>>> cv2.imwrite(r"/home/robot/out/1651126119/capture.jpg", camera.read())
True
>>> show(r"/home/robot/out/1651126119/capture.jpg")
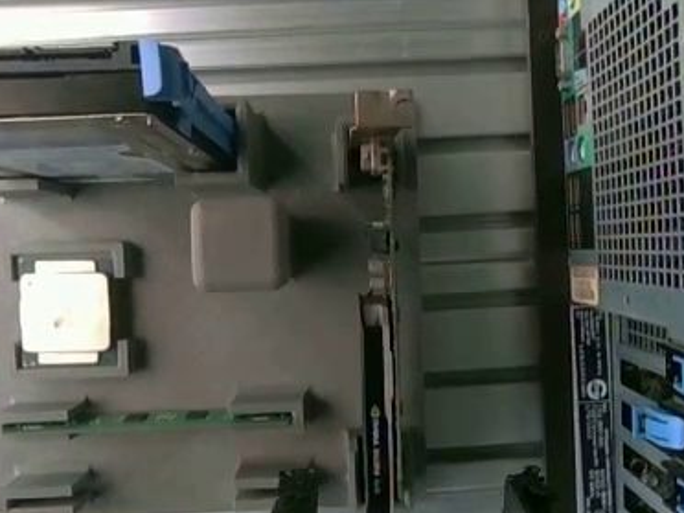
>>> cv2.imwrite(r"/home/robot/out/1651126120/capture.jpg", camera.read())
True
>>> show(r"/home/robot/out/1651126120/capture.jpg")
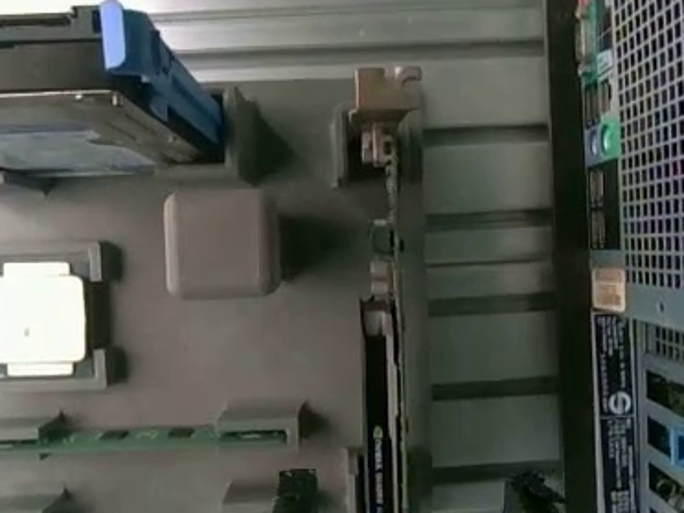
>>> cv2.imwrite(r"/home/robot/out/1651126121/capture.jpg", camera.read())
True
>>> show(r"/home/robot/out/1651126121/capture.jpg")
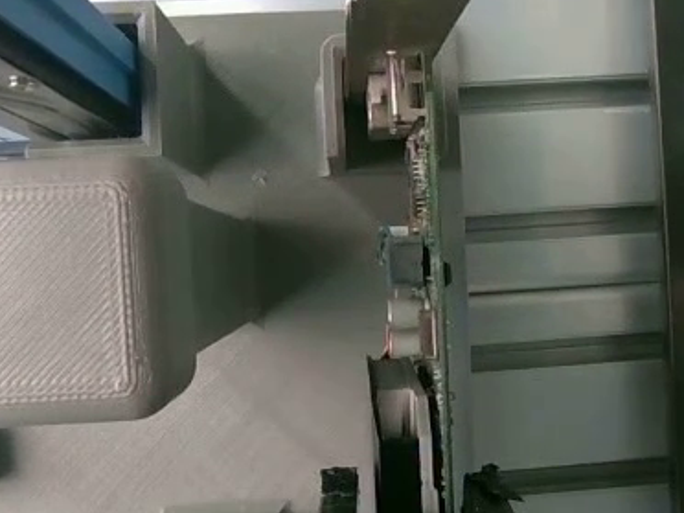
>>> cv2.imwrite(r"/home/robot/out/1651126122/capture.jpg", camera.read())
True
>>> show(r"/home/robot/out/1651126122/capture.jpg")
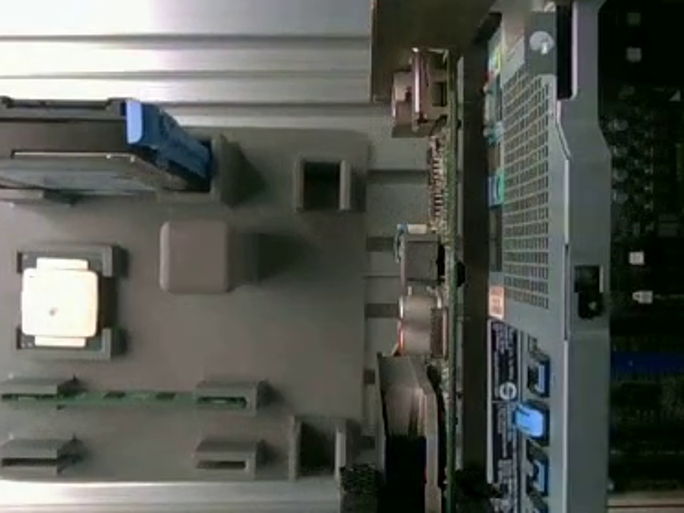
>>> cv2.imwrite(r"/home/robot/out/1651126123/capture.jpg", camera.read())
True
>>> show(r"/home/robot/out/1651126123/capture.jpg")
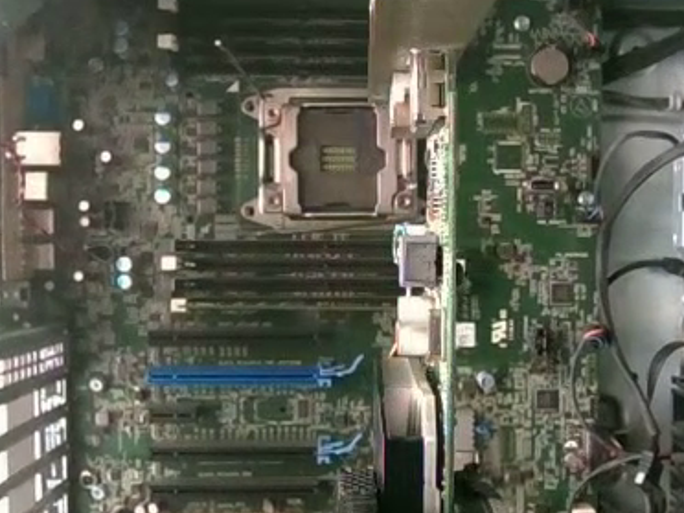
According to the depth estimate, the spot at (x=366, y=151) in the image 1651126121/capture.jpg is 20.3 centimetres from the camera.
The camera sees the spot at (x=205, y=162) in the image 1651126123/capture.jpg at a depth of 38.8 centimetres.
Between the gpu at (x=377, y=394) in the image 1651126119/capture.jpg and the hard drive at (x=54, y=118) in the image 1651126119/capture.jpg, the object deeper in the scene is the gpu.
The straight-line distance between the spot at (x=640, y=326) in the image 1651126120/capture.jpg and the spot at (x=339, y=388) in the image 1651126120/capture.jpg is 13.8 centimetres.
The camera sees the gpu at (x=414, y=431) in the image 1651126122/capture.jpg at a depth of 14.2 centimetres.
